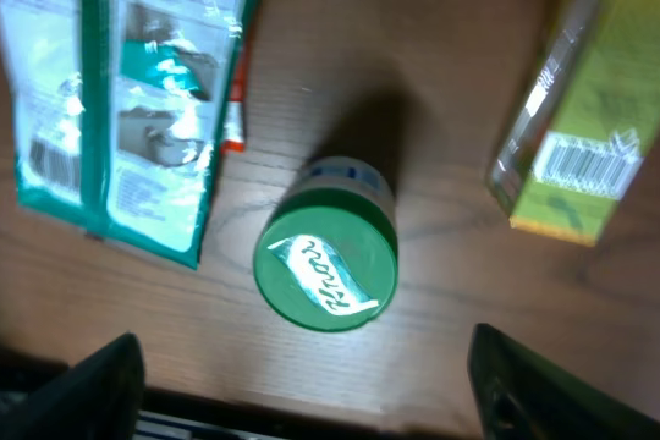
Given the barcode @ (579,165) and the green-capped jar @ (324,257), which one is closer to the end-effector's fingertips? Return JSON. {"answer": "green-capped jar"}
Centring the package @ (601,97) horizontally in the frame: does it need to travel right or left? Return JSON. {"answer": "left"}
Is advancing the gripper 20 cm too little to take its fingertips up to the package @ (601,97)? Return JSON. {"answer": false}
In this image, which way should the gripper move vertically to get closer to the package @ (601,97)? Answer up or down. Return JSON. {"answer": "up"}
